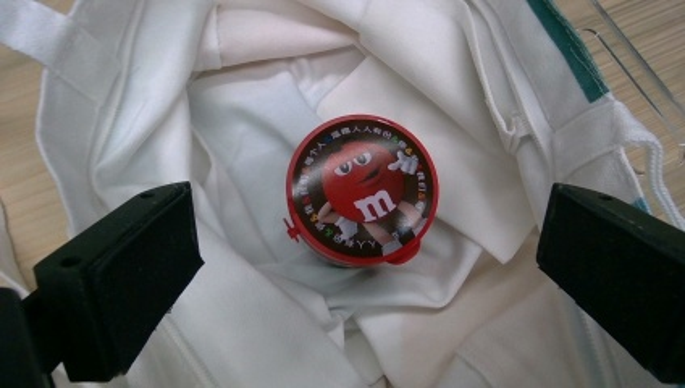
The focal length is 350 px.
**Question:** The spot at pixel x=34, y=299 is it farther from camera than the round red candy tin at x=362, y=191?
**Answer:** Nope

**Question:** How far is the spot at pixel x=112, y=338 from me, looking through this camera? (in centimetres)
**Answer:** Estimated at 6.1 centimetres.

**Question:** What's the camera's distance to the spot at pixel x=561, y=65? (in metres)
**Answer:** The spot at pixel x=561, y=65 sits about 0.154 metres away.

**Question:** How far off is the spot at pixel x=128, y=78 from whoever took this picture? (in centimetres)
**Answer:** Approximately 17.2 centimetres.

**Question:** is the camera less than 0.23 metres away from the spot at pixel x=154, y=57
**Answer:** Yep

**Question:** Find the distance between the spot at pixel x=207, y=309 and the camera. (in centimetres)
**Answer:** Around 14.3 centimetres.

